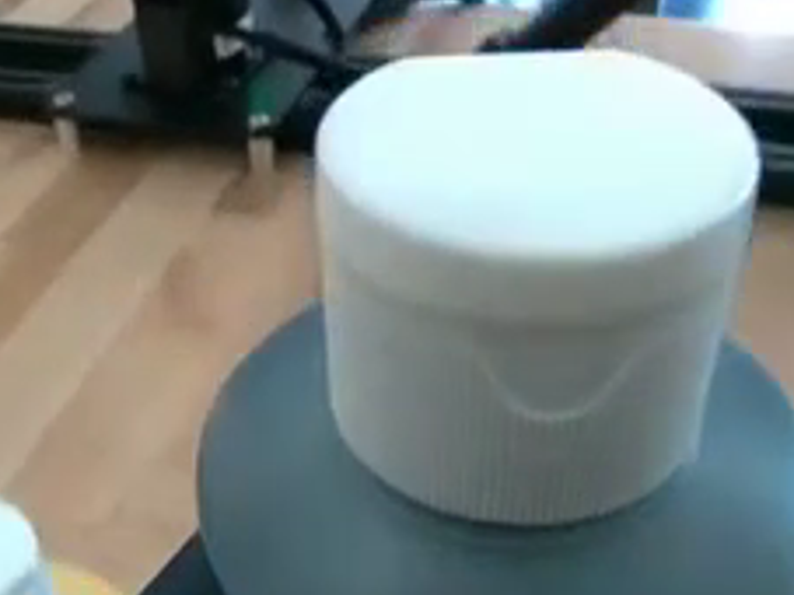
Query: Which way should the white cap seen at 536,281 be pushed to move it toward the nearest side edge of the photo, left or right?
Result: Right
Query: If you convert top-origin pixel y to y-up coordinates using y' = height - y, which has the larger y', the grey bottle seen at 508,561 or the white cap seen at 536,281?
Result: The white cap
